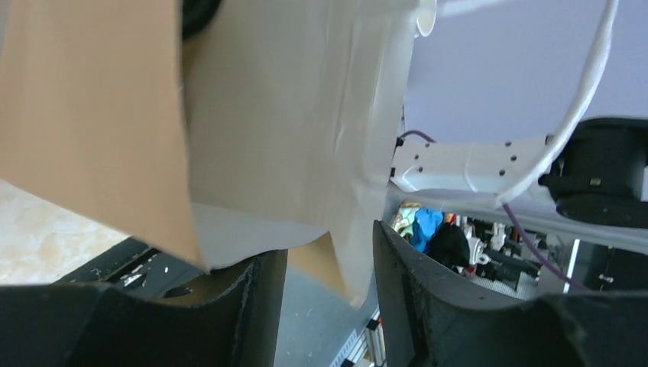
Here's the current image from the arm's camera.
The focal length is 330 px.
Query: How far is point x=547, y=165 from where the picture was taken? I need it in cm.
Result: About 33.8 cm.
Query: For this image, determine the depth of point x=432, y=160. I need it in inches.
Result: About 16.7 in.
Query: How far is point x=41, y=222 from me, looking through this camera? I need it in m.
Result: About 0.271 m.
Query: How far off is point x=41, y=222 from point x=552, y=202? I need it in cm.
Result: About 47.9 cm.
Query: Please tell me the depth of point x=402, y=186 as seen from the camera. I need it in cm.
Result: About 47.1 cm.
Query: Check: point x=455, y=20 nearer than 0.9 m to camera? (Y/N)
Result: Y.
